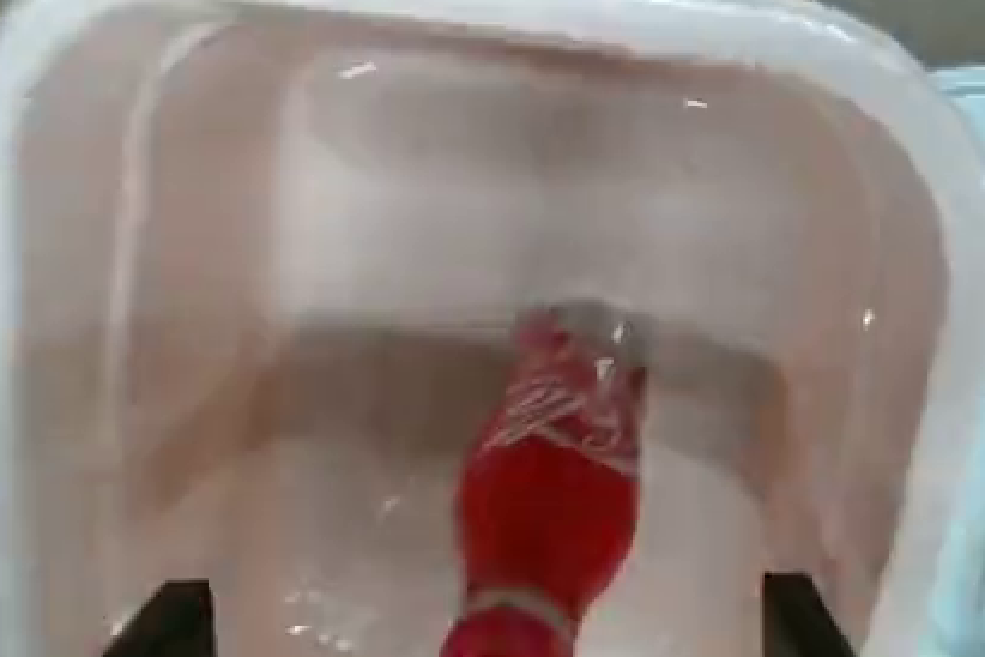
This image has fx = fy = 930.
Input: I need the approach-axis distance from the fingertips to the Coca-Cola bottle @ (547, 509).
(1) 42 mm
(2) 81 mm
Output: (2)
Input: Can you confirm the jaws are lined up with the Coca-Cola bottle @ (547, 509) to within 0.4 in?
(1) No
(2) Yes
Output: (1)
